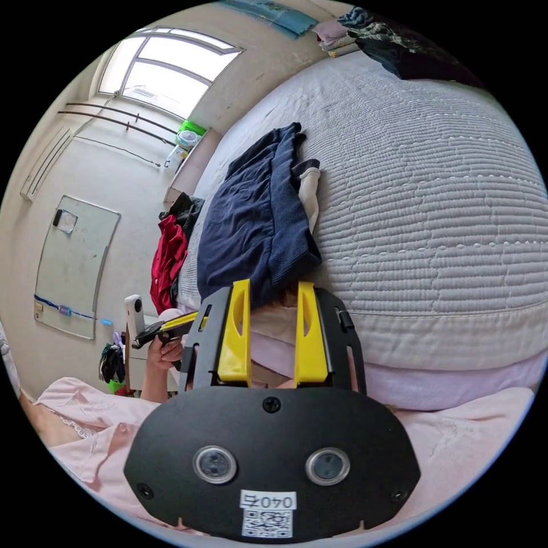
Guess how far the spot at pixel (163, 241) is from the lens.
It's 80.8cm away.
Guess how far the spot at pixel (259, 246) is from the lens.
It's 19.4cm away.
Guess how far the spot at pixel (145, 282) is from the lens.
It's 125.7cm away.
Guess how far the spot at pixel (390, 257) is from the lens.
It's 11.3cm away.
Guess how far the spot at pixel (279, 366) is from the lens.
It's 18.4cm away.
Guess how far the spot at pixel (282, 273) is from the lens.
It's 15.2cm away.
